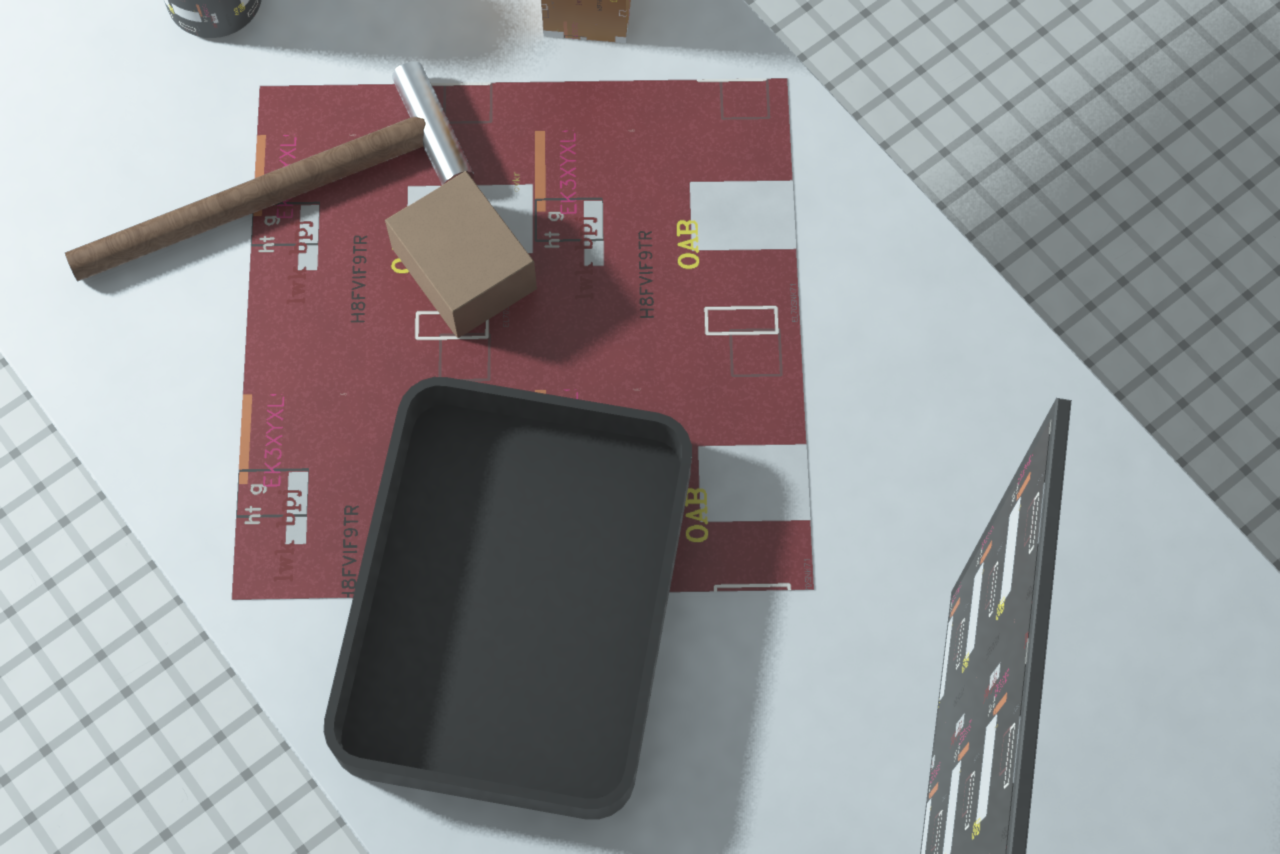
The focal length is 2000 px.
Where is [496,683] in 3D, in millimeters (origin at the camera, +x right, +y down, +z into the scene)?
(-105, 188, 1467)

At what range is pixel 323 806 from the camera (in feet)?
6.80

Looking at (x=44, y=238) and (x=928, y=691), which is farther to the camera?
(x=44, y=238)

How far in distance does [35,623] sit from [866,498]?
1.04m

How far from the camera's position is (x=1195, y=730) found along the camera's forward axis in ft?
4.79

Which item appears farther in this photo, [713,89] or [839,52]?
[839,52]

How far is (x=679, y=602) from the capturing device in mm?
1494

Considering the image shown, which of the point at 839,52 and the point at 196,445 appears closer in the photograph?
the point at 196,445

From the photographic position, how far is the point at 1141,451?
1538mm

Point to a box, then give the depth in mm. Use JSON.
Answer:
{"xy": [462, 254], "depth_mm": 1536}

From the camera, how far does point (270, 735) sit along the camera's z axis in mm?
2099

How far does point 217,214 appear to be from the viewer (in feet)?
5.19

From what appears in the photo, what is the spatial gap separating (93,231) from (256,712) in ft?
2.24

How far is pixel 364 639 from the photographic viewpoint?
1.48 meters

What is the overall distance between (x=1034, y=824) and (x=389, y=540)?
0.52 m

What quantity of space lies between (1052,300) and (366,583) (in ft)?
3.59

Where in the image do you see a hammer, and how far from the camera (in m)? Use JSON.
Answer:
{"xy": [291, 179], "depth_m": 1.589}

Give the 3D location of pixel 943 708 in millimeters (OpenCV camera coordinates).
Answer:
(196, 182, 1294)

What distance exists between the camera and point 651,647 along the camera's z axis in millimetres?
1436
